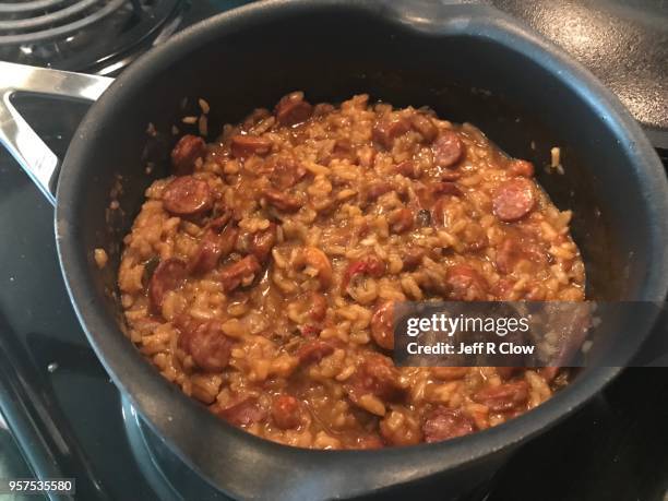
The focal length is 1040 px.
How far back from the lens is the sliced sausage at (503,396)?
Close to 48.3 cm.

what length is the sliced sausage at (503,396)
About 2.5 cm.

